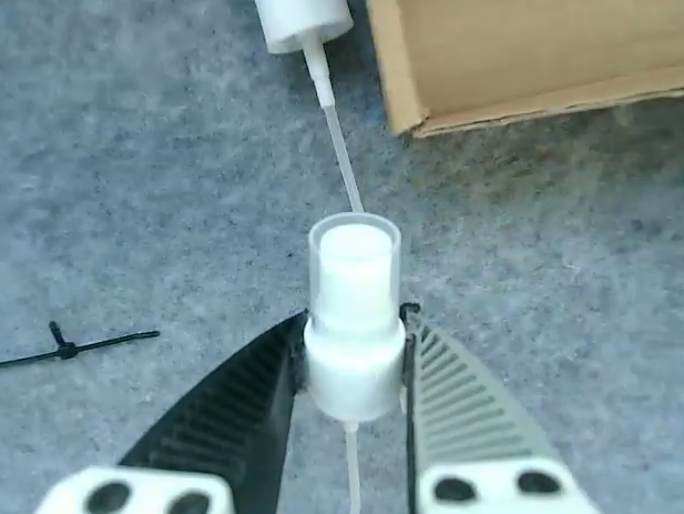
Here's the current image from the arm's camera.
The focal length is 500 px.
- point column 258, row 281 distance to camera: 16.2 centimetres
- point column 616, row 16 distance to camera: 12.9 centimetres
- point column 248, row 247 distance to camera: 15.9 centimetres
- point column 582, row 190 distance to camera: 14.5 centimetres
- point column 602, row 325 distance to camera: 15.6 centimetres
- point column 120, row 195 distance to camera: 15.8 centimetres
